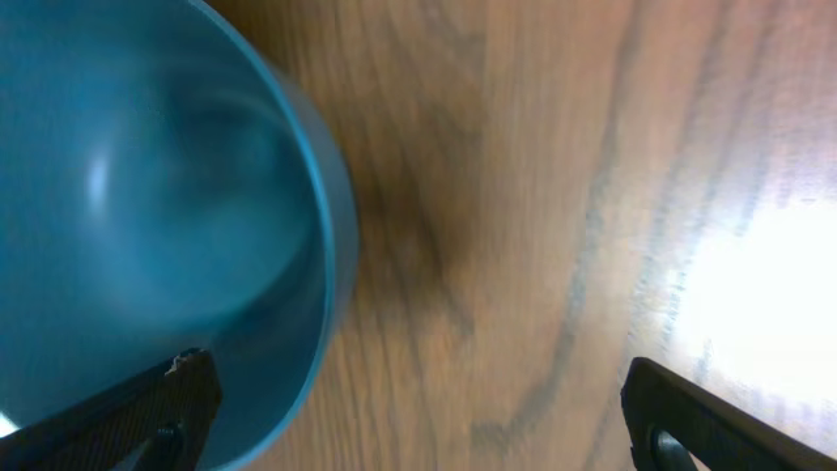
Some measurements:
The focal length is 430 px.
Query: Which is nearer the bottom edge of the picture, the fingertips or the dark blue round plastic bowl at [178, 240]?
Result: The fingertips.
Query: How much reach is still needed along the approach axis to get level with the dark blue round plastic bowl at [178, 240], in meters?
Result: 0.107m.
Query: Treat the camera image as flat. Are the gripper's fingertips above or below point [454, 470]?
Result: Above.
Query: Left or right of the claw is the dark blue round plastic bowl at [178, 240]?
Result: Left.
